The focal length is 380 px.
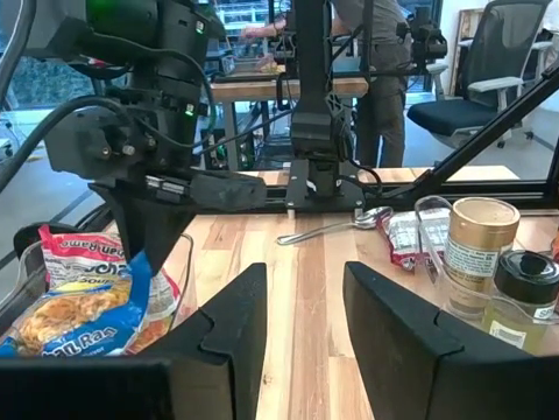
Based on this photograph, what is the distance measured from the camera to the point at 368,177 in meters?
0.707

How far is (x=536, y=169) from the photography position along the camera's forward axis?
2521 mm

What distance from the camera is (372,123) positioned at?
73.25 inches

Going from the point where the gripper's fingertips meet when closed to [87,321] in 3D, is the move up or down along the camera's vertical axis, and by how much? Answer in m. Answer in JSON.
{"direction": "down", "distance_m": 0.069}

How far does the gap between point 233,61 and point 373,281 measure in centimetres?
221.9

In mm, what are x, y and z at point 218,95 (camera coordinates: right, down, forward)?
(-289, -542, 1781)

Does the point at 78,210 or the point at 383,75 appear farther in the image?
the point at 78,210

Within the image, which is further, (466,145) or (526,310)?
(466,145)

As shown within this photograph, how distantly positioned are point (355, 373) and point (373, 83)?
1.667 m

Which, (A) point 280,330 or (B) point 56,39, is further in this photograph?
(A) point 280,330

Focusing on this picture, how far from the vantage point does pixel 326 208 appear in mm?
603

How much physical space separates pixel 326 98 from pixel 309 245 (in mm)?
209

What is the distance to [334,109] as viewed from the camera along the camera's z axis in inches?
21.58

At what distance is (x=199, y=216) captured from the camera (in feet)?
2.083

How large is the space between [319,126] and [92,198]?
103.03 inches

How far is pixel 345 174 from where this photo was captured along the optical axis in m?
0.650

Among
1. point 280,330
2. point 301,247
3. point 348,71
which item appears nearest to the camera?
point 280,330

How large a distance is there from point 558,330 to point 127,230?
35.2 centimetres

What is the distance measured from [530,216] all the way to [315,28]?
42.3 cm

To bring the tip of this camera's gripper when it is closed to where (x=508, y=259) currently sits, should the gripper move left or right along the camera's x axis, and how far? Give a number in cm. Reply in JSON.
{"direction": "right", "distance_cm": 17.5}

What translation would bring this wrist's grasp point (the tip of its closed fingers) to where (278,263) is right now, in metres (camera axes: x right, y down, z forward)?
(-0.010, 0.050, 0.393)

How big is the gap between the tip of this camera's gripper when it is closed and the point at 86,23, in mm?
193

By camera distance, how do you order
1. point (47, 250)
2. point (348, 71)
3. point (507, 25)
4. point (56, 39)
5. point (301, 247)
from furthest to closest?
point (507, 25)
point (348, 71)
point (301, 247)
point (47, 250)
point (56, 39)

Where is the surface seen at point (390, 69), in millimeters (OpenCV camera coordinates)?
(508, -641, 1725)

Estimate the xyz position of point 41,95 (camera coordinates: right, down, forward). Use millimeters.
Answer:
(-2839, -1369, 4441)

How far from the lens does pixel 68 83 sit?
438.6cm

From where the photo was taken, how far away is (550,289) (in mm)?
277
